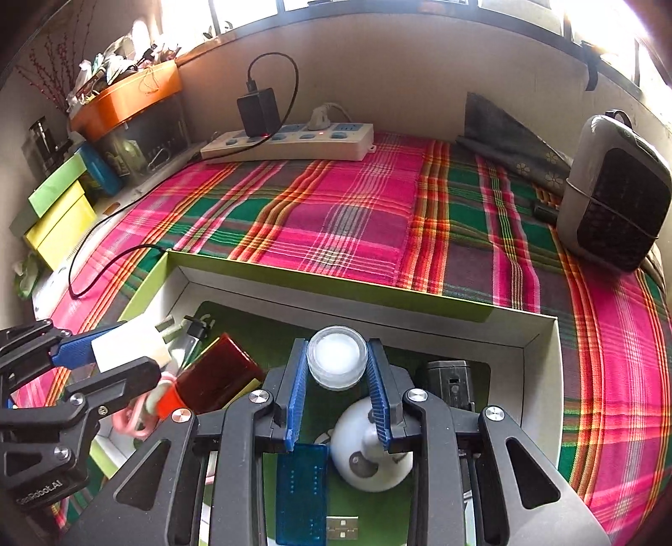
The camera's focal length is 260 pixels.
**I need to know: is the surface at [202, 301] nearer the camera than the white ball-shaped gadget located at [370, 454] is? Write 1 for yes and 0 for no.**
0

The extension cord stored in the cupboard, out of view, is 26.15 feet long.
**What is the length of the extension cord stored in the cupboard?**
26.15 feet

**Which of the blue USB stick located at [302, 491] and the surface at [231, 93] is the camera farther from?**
the surface at [231, 93]

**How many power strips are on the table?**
Just one

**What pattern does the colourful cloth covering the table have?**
Plaid

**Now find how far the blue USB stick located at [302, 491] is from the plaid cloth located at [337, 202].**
0.210 m

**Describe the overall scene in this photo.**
A robot gripper holds a small round container with a white top above an open box filled with assorted small items. The box sits on a table covered with a brightly coloured checked cloth. Behind it are a white power strip with a black adapter plugged in, some storage containers and a grey device near a window.

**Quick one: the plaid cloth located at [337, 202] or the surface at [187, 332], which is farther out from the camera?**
the plaid cloth located at [337, 202]

